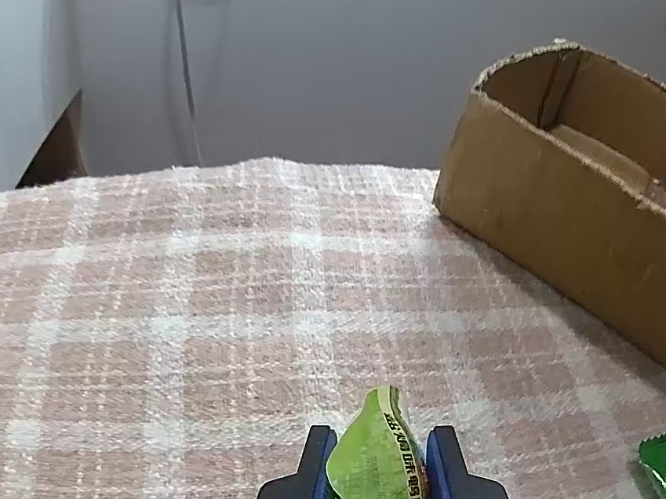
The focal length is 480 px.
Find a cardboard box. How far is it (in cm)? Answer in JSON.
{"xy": [524, 182], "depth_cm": 16.6}
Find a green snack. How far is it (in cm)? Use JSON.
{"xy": [376, 472], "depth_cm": 9.6}
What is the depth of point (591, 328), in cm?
18.4
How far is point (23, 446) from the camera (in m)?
0.112
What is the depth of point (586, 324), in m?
0.185
